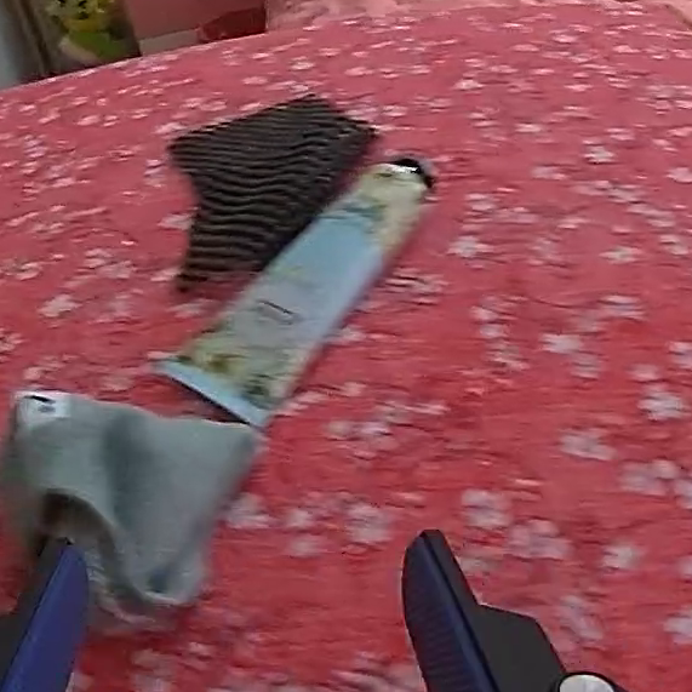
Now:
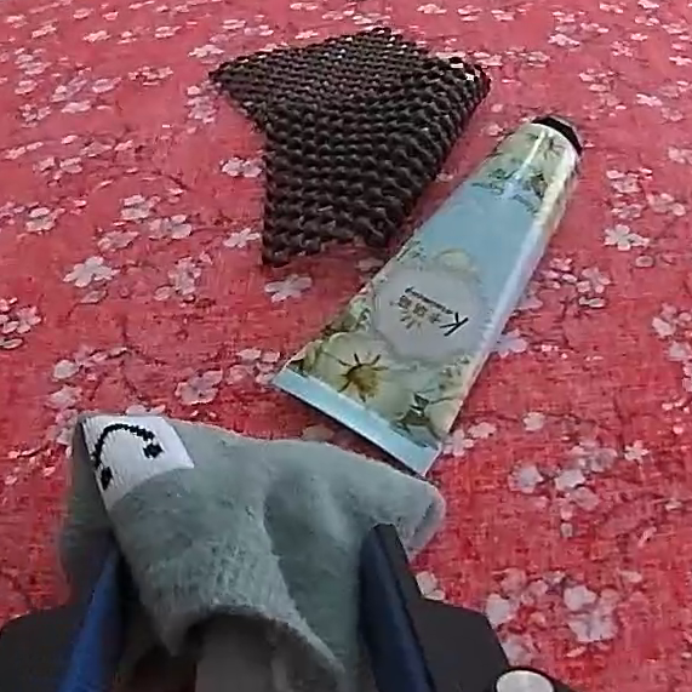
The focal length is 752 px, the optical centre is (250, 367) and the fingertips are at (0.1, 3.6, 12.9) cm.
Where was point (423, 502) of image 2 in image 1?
[229, 440]
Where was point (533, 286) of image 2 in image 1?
[374, 291]
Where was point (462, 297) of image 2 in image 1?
[300, 301]
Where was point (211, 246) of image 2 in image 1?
[144, 281]
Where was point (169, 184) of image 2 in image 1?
[122, 238]
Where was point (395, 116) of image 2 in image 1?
[289, 170]
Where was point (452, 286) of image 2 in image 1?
[294, 294]
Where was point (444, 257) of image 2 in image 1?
[292, 273]
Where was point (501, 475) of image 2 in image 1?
[318, 427]
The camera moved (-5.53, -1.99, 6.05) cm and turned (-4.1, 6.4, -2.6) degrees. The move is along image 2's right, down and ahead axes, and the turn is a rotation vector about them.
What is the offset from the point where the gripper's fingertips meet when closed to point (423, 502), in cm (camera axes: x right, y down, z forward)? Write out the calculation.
Same point in image 1: (229, 440)
Lens distortion: small
With the camera's turn undone = (229, 440) rotated by (4.1, -6.4, 2.6) degrees = (142, 383)
Disparity in x = 142 - 423 = -281 px
Pixels from centre = 142 - 250 = -108 px
Depth = (focal length * move right - pixels from centre * move ahead) / disparity = (752 * (-5.53) - (-108) * 6.05) / (-281) = (-4158.56 - (-653.4)) / (-281) = -3505.16 / (-281) = 12.5 cm
Right of the camera = (x - centre x) * depth / focal length = (423 - 250) * 12.5 / 752 = 2.9 cm
Down from the camera = (y - centre y) * depth / focal length = (502 - 367) * 12.5 / 752 = 2.2 cm
Offset = (right, down, depth) - fingertips = (2.9, 2.2, 12.5) - (0.1, 3.6, 12.9) = (2.8, -1.4, -0.4) cm
Is that point where the fingertips would close? maybe
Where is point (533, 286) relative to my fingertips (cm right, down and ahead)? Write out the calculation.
Same point in image 1: (374, 291)
Lens distortion: large, but it mostly cancels out here
With the camera's turn undone = (374, 291) rotated by (4.1, -6.4, 2.6) degrees = (294, 241)
Disparity in x = 294 - 533 = -239 px
Pixels from centre = 294 - 250 = 44 px
Depth = (focal length * move right - pixels from centre * move ahead) / disparity = (752 * (-5.53) - 44 * 6.05) / (-239) = (-4158.56 - 266.2) / (-239) = -4424.76 / (-239) = 18.5 cm
Right of the camera ≈ 7.4 cm
Down from the camera ≈ -2.1 cm
Offset = (right, down, depth) - fingertips = (7.4, -2.1, 18.5) - (0.1, 3.6, 12.9) = (7.3, -5.7, 5.6) cm
Is that point where the fingertips would close? no
